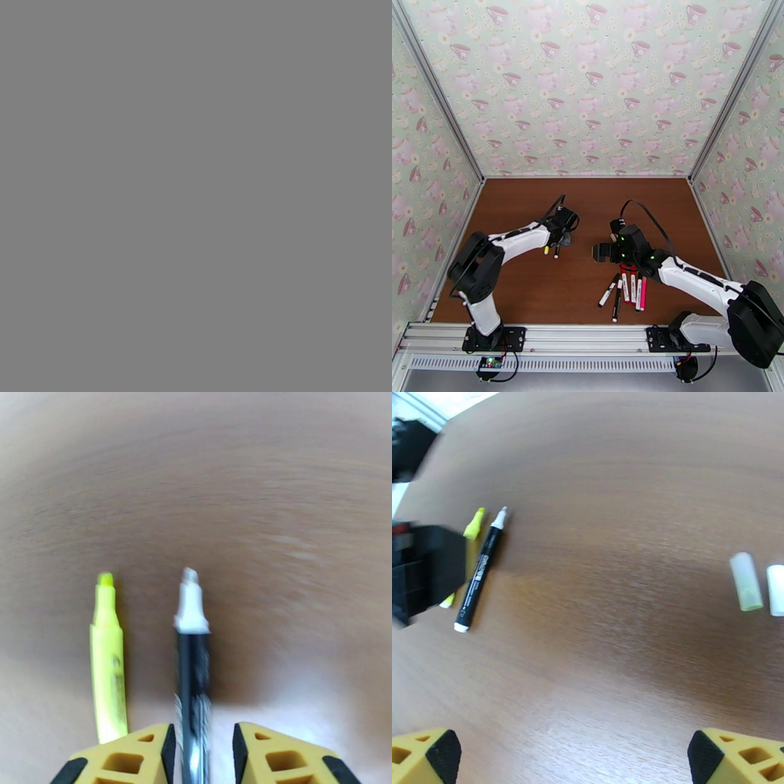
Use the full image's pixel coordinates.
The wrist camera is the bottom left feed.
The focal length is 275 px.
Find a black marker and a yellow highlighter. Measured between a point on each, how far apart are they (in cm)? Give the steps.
Black marker: pixel (192, 662), depth ≈ 11.6 cm
Yellow highlighter: pixel (107, 662), depth ≈ 11.6 cm
Gap in the image plane ≈ 3.9 cm
Depth gap = 11.6 - 11.6 = 0.0 cm
Straight-line distance = √(gap in the image plane² + depth gap²) = √(3.9² + 0.0²) = 3.9 cm
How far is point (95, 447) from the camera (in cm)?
13.6
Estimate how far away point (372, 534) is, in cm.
12.3
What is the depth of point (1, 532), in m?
0.140
